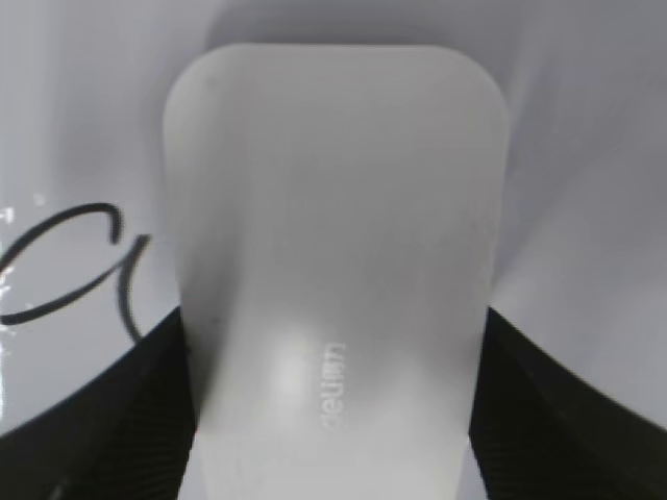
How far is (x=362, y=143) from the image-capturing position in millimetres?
97

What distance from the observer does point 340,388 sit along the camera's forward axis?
0.11 meters

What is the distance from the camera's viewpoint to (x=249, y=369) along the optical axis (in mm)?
109

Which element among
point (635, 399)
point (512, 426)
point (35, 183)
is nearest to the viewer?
point (512, 426)

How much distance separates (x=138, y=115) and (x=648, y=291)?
0.14 m

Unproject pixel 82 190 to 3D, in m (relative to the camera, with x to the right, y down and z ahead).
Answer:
(-0.065, -0.011, 0.132)

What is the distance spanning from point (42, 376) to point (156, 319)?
45 mm

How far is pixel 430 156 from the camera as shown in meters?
0.10

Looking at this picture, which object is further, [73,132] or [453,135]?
[73,132]

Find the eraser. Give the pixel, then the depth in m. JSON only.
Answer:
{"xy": [334, 240], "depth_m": 0.101}

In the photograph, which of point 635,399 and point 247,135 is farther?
point 635,399

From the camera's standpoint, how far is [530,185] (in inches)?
5.02

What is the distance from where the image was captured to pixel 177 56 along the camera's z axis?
4.63 inches

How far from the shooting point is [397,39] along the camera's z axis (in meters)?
0.11

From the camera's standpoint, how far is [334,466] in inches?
4.68

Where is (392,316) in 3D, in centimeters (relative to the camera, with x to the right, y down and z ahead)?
(1.2, 1.8, 10.6)

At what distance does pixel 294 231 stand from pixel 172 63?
5.2cm

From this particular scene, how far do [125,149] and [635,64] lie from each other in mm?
120
